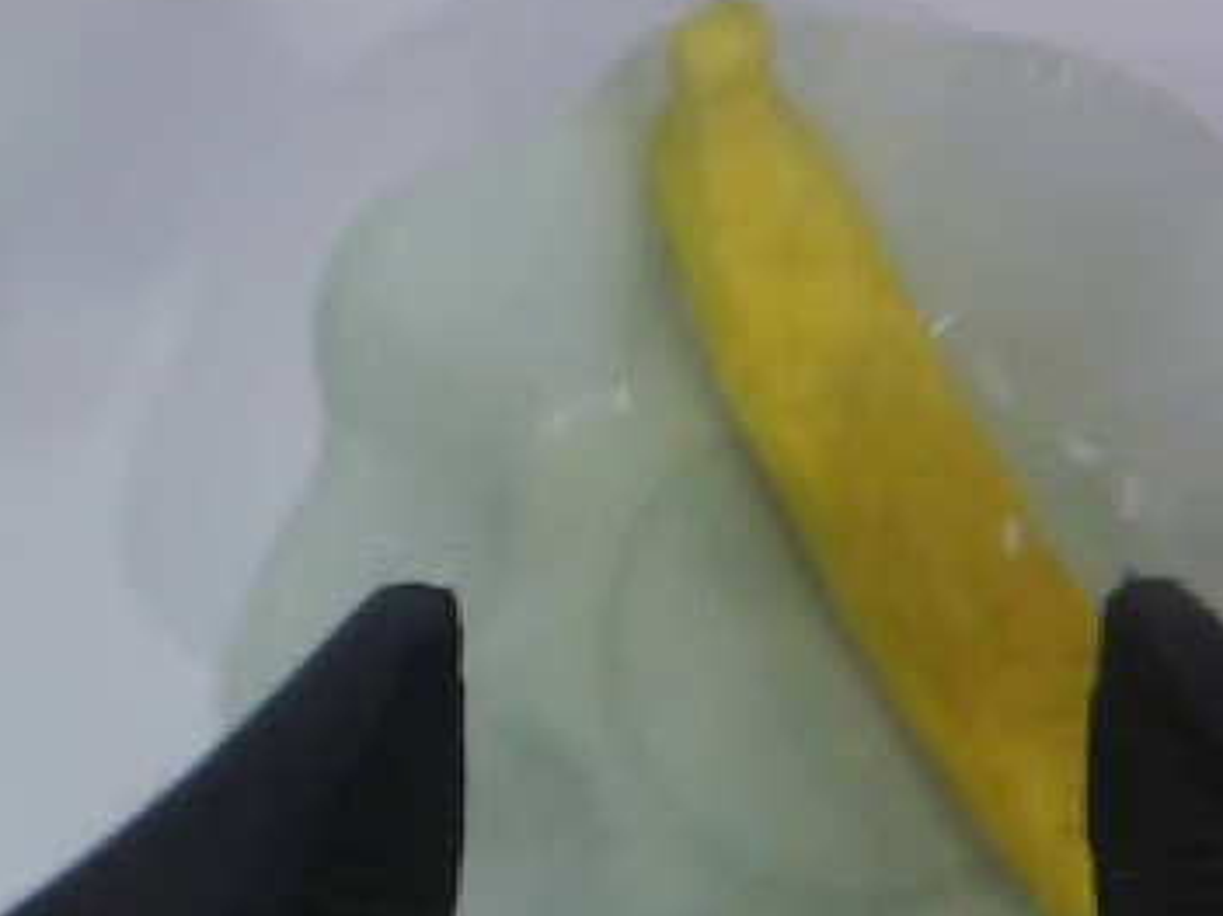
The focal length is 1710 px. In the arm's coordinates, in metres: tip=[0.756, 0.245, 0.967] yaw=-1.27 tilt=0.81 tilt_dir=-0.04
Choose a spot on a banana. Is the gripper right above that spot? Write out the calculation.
Banana: at (963, 607)
Spot straight below the gripper: (382, 839)
Error right in the image ≈ 0.089 m
Error up in the image ≈ 0.038 m
Image right, in the arm's axes = (cos(yaw), sin(yaw)) = (cos(-1.27), sin(-1.27)) = (0.296, -0.955)
Image up, in the arm's axes = (-sin(yaw), cos(yaw)) = (0.955, 0.296)
Move = error right · image right + error up · image up = 0.089 · (0.296, -0.955) + 0.038 · (0.955, 0.296) = (0.063, -0.074) m
New position = tip + move = (0.756, 0.245) + (0.063, -0.074) = (0.819, 0.171) m
Distance to move = √(0.063² + (-0.074)²) = 0.097 m
Lined up (within 0.02 m)? 0.097 ≥ 0.02, so no
